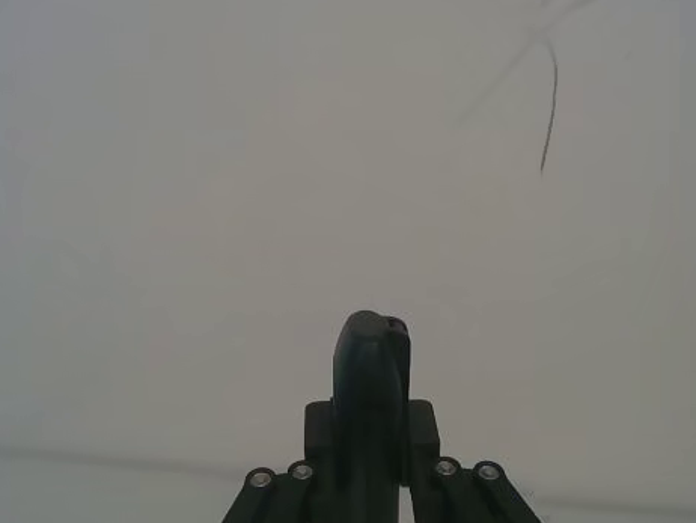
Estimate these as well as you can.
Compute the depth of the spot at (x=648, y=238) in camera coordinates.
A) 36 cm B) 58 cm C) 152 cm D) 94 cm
A

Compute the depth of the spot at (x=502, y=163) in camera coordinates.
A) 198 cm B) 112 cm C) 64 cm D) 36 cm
D

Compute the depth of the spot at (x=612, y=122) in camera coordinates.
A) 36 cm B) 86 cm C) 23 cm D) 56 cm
A

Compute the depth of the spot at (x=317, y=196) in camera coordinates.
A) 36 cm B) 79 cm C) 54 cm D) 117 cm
A

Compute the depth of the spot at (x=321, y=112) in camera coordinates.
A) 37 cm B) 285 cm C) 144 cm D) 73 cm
A

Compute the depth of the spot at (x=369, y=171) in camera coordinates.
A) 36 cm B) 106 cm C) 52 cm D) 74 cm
A

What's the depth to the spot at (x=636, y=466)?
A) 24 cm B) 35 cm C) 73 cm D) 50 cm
B

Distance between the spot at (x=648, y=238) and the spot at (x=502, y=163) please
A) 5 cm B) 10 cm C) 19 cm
B

